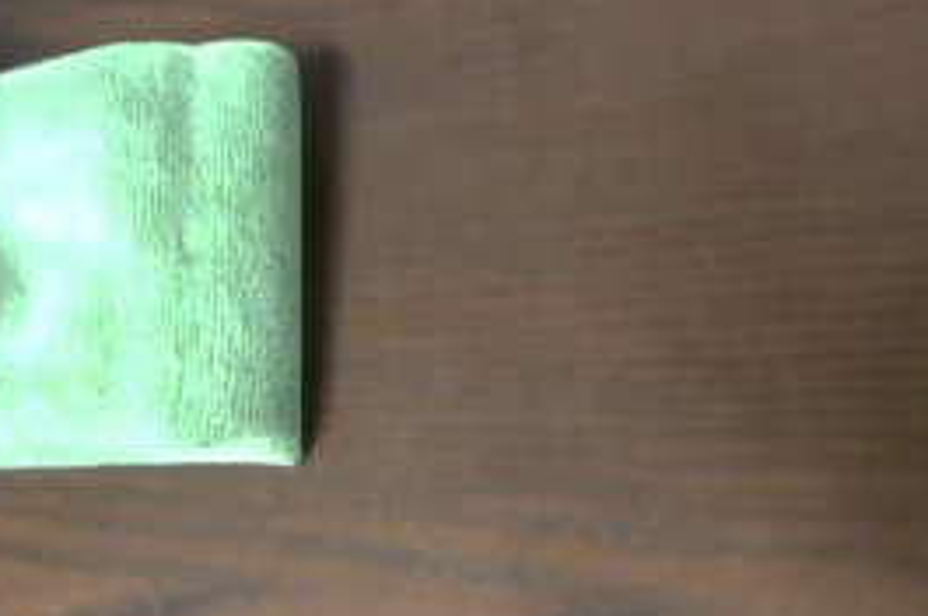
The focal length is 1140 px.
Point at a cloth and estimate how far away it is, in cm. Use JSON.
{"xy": [68, 201], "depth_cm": 30.0}
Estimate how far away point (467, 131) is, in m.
0.312
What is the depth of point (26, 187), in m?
0.305
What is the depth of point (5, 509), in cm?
33.1
